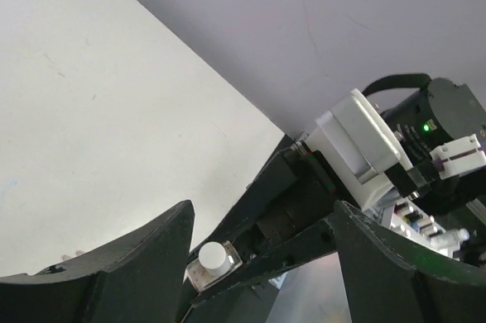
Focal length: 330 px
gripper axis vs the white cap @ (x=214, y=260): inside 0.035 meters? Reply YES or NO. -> NO
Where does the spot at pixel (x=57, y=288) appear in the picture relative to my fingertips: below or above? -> below
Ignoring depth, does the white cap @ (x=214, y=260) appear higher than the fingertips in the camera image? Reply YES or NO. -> NO
